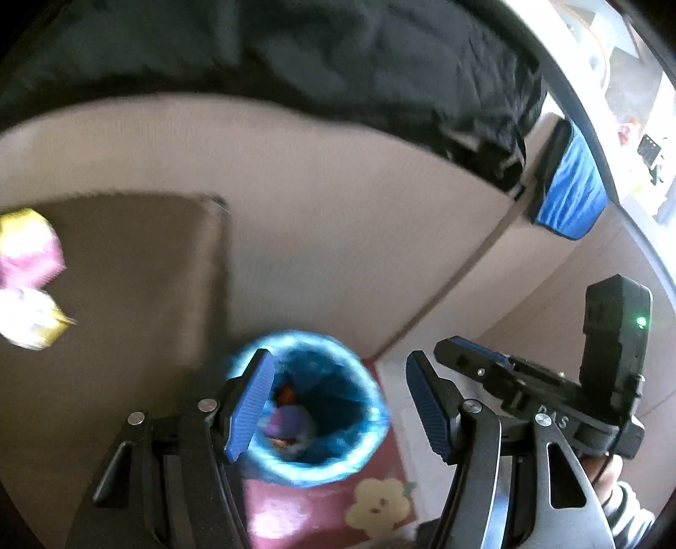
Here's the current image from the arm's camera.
**Question:** Is it the case that the surface at [198, 376] is closer to the camera than the surface at [288, 340]? True or false?
**Answer:** true

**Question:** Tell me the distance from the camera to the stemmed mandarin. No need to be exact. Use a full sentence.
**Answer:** I can't tell, because I don't see any stemmed mandarin.

